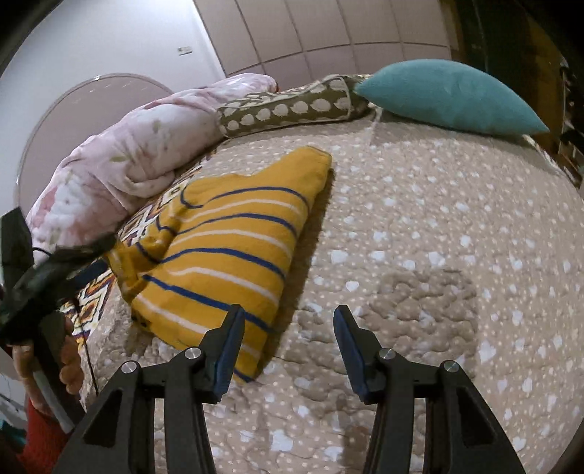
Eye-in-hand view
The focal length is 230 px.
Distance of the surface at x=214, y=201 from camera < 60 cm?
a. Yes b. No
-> a
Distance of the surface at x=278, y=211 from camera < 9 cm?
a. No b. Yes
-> a
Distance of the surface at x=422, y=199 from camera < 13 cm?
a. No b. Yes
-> a
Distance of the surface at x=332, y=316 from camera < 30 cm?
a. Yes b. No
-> a
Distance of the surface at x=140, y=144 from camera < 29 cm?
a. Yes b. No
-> b
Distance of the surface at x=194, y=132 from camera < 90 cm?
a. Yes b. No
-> a
